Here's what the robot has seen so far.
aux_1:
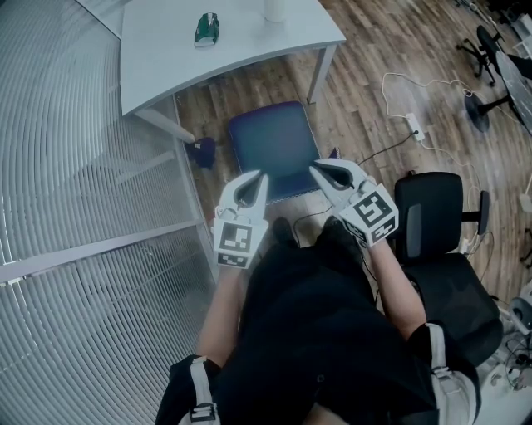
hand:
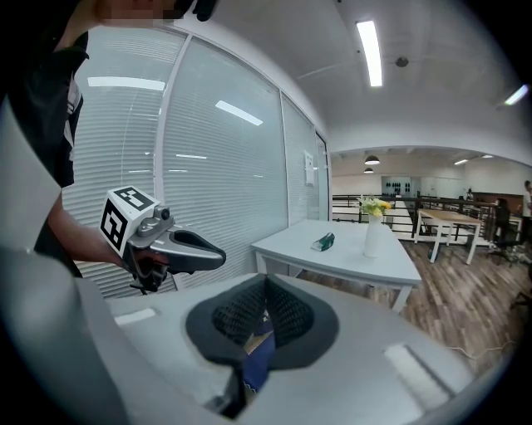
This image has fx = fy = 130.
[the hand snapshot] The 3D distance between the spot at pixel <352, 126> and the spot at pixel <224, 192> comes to 332 centimeters.
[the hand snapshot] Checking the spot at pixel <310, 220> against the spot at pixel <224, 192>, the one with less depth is the spot at pixel <224, 192>.
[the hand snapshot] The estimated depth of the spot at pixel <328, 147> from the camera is 275 centimeters.
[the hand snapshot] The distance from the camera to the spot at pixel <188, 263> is 14 centimeters.
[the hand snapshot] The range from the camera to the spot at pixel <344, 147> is 251 centimeters.
